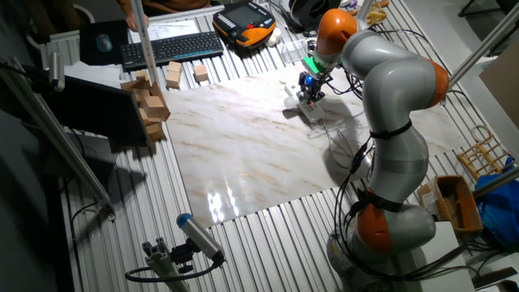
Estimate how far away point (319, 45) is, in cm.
125.8
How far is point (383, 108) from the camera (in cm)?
88.5
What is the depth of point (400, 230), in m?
0.950
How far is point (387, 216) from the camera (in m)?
0.946
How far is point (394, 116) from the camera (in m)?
0.887
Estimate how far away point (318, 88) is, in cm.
144.2
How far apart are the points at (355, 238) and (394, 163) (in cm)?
23.1
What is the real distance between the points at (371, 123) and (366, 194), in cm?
19.3
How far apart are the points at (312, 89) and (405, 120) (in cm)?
60.6
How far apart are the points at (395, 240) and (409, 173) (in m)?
0.180
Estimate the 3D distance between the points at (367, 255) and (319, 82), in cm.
68.6
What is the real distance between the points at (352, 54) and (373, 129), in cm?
24.2
